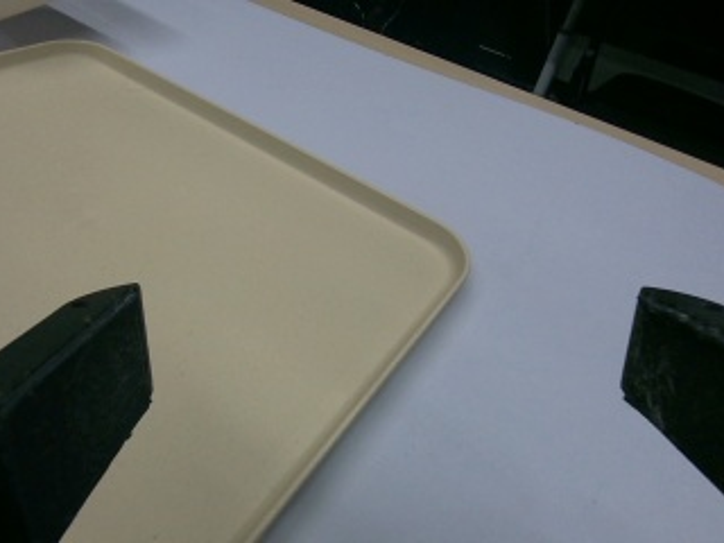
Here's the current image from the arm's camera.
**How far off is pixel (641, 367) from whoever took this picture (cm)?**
8.7 centimetres

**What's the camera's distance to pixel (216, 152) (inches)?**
12.9 inches

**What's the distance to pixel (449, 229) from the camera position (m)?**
0.287 metres

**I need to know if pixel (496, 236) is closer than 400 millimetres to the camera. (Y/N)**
Y

